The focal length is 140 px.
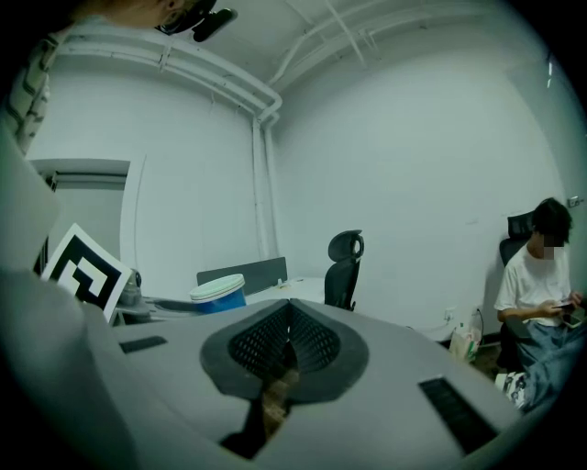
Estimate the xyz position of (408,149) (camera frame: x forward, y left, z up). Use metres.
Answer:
(0.799, -0.931, 0.663)

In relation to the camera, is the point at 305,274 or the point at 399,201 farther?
the point at 305,274

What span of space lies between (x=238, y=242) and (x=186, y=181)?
654 millimetres

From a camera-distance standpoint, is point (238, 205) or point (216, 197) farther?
point (238, 205)

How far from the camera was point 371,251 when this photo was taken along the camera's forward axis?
1022 mm

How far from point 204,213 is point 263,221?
520 millimetres

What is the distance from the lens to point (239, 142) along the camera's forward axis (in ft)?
4.256

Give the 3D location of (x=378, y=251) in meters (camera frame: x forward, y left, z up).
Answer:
(0.990, -0.694, -0.145)

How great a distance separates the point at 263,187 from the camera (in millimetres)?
1416

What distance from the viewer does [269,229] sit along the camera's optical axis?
1.393 metres

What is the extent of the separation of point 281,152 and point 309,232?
104.1 centimetres

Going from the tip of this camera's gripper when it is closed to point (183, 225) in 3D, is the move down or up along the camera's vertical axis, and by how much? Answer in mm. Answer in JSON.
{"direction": "up", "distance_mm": 106}

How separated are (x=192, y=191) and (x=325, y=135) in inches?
52.58

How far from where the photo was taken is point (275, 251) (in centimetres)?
140.3

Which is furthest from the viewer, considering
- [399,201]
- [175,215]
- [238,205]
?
[238,205]

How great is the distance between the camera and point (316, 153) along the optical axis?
4.201 feet

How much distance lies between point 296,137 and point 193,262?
1.622 m

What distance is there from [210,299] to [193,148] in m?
1.339

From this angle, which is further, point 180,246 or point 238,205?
point 238,205

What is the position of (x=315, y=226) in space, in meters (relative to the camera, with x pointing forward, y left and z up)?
(1.298, -0.236, 0.062)

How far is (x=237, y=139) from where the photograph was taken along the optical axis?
127.1 centimetres

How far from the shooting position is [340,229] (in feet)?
3.825

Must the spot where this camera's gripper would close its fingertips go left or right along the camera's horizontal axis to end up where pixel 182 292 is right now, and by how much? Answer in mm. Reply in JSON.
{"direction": "left", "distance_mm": 723}

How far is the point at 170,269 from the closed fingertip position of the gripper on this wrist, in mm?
1013

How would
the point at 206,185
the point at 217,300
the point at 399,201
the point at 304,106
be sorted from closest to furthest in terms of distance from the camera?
the point at 217,300 < the point at 399,201 < the point at 206,185 < the point at 304,106

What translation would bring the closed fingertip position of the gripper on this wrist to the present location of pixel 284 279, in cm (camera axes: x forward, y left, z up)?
(117.7, 5.4, -39.4)

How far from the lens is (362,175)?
3.416ft
